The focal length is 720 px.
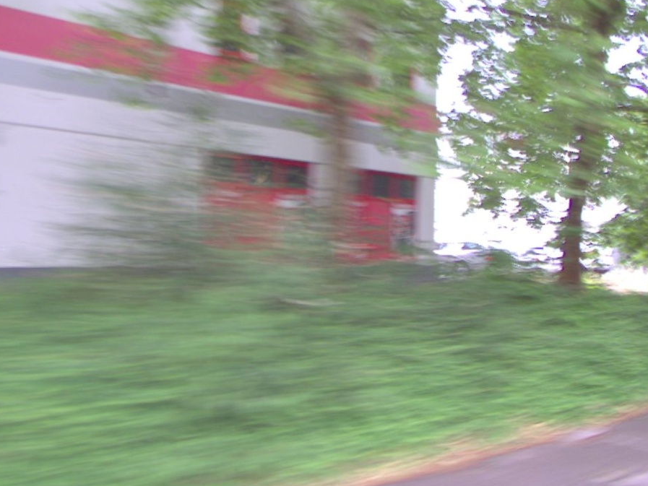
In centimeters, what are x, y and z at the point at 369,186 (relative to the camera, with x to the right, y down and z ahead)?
(119, -147, 2014)

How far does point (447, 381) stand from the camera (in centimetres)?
655

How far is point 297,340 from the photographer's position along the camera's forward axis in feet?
19.3

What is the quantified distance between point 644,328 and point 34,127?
10.7 metres

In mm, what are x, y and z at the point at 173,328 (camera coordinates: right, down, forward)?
(-962, 520, 4470)

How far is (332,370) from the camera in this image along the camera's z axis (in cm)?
549

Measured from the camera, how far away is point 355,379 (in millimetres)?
5722

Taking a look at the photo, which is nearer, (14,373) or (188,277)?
(14,373)

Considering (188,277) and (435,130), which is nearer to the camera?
(188,277)

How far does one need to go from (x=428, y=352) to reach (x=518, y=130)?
205 cm

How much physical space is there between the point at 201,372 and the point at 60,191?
965 cm

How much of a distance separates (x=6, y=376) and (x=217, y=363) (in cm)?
132

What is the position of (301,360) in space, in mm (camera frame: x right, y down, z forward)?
(-174, 841, 5299)

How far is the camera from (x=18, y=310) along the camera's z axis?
479cm

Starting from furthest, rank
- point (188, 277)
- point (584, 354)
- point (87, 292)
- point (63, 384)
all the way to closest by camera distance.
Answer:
point (584, 354), point (188, 277), point (87, 292), point (63, 384)

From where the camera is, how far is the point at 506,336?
24.4 ft

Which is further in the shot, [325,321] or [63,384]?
[325,321]

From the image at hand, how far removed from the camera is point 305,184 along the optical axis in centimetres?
849

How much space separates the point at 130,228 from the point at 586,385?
5.46 meters

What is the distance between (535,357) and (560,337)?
3.97 feet

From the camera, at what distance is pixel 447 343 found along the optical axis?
734cm

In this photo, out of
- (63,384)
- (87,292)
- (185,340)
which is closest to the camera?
(63,384)

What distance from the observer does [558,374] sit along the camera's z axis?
321 inches
